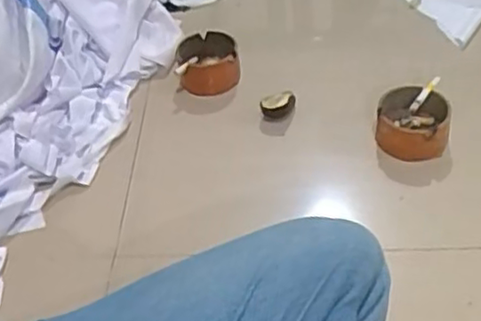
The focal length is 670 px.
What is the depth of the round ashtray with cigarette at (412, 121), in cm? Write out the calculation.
Opposite edges: (412, 85), (412, 161)
Physical span ≈ 8.9 cm
Apparent span = 161 - 85 = 76 px
Distance from the camera = focal length · physical span / apparent span = 670 · 8.9 / 76 = 78.5 cm
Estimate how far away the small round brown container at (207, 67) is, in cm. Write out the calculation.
Opposite edges: (209, 30), (208, 96)
Physical span ≈ 9.0 cm
Apparent span = √((209 - 208)² + (96 - 30)²) = 66 px
Distance from the camera = focal length · physical span / apparent span = 670 · 9.0 / 66 = 91.4 cm
